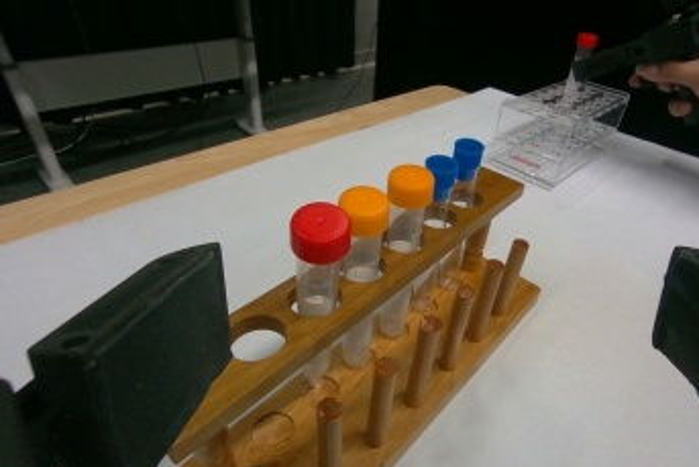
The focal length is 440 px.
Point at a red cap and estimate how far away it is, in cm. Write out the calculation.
Location: (318, 225)
Opposite edges: (319, 202), (319, 264)
Apparent span = 264 - 202 = 62 px
Real span ≈ 2.2 cm
Depth = focal length * real span / apparent span = 440 * 2.2 / 62 = 15.6 cm
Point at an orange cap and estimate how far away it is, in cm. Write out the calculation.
Location: (365, 204)
Opposite edges: (363, 186), (363, 235)
Apparent span = 235 - 186 = 49 px
Real span ≈ 2.0 cm
Depth = focal length * real span / apparent span = 440 * 2.0 / 49 = 18.0 cm
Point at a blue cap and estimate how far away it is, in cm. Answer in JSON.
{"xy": [443, 166], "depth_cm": 21.8}
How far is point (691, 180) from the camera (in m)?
0.513
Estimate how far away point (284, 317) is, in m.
0.176
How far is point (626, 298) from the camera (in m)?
0.336
